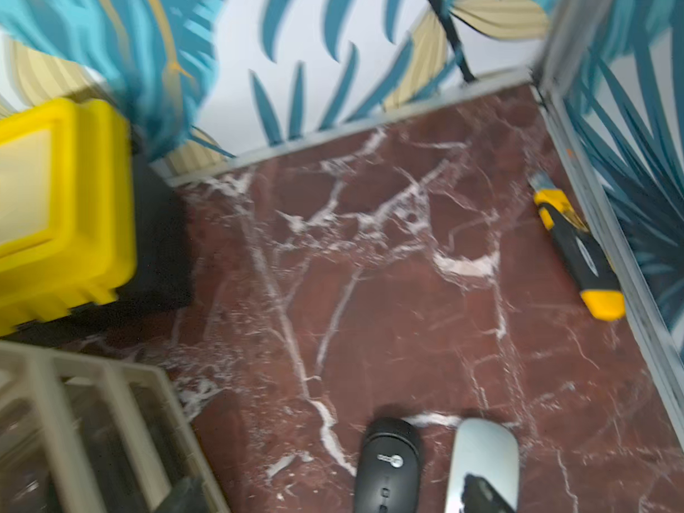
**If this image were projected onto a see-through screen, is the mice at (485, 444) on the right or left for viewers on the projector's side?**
right

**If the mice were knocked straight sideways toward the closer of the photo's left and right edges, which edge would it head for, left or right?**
right

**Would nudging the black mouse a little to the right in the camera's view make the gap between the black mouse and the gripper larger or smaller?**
larger

